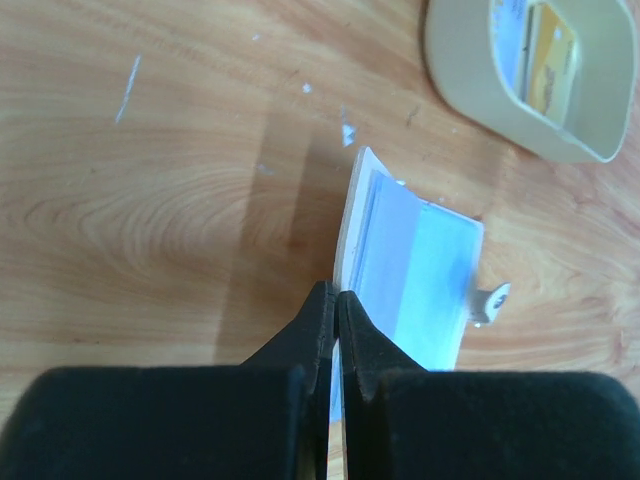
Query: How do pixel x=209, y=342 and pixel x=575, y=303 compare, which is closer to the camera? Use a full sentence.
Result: In this photo, of pixel x=209, y=342 and pixel x=575, y=303, the one closer to the camera is pixel x=209, y=342.
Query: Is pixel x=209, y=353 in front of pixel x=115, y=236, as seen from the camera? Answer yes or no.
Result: No
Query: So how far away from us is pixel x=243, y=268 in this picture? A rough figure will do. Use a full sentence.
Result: From where the picture was taken, pixel x=243, y=268 is about 17 centimetres away.
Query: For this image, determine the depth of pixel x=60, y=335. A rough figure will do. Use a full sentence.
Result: From the look of it, pixel x=60, y=335 is 14 centimetres from the camera.
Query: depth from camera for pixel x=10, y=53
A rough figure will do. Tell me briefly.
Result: The range from the camera to pixel x=10, y=53 is 12 centimetres.
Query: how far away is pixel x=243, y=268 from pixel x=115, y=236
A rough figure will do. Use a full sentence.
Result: The segment joining pixel x=115, y=236 and pixel x=243, y=268 has a length of 5 centimetres.
